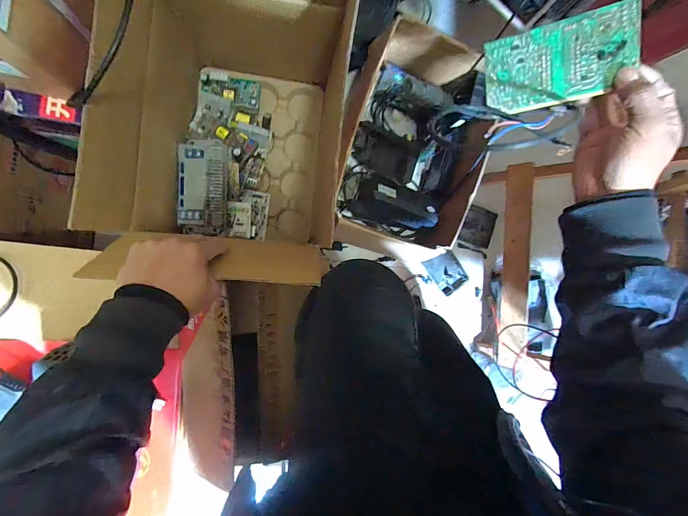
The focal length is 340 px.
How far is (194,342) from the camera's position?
48.3 centimetres

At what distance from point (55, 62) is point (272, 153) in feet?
1.452

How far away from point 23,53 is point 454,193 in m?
0.694

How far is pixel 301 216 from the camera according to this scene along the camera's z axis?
2.513ft

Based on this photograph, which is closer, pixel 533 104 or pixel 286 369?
pixel 533 104

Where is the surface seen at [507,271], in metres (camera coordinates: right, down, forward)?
(0.394, 0.032, 0.825)

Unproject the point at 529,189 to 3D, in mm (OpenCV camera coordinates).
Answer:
(416, -155, 769)

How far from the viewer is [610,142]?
0.348 metres

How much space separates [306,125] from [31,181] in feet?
1.668

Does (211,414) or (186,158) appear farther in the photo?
(186,158)

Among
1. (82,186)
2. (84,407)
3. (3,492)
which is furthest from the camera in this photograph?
(82,186)

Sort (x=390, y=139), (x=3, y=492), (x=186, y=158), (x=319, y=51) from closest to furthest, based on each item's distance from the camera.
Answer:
1. (x=3, y=492)
2. (x=186, y=158)
3. (x=319, y=51)
4. (x=390, y=139)

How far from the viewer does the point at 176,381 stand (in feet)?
1.668

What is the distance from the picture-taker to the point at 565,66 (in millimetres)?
361

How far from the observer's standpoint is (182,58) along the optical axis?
2.010 feet

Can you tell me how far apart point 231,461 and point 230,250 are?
0.287 metres

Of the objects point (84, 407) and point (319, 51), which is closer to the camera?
point (84, 407)

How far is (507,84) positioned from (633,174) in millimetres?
160

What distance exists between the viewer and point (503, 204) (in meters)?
0.818

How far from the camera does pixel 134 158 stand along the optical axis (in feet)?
1.524

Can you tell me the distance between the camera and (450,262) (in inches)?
33.93

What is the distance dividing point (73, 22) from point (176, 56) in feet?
0.815

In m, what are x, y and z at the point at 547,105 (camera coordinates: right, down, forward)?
(0.223, -0.167, 0.377)
